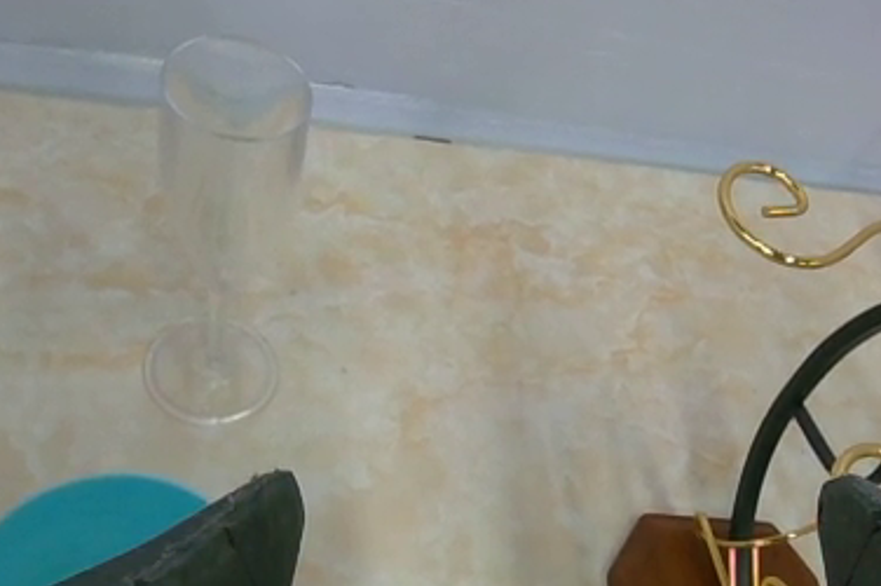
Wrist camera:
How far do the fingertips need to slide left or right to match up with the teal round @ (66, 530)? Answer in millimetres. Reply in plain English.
160 mm left.

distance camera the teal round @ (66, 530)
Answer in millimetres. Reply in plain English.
The teal round @ (66, 530) sits about 294 mm away.

